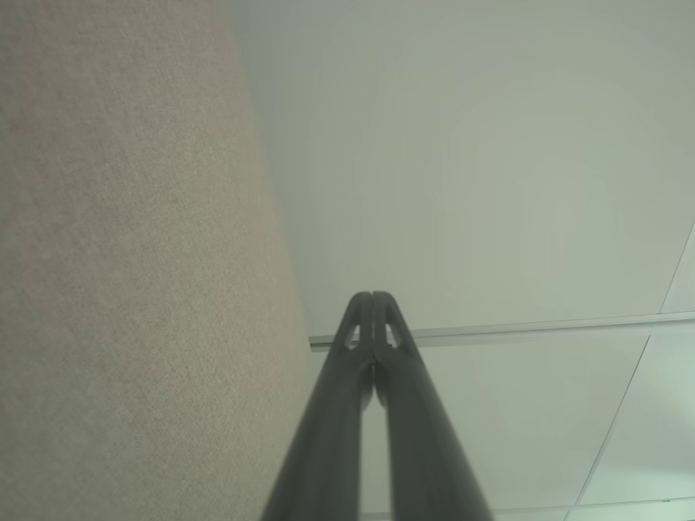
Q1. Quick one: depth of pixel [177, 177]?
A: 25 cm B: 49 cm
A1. A

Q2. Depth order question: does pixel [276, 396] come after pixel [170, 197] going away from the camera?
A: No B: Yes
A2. B

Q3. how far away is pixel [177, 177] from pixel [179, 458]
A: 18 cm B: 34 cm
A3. A

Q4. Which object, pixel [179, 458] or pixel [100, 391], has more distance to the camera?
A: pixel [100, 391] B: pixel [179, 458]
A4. B

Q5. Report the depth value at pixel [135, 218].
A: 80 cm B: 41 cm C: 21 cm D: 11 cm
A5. C

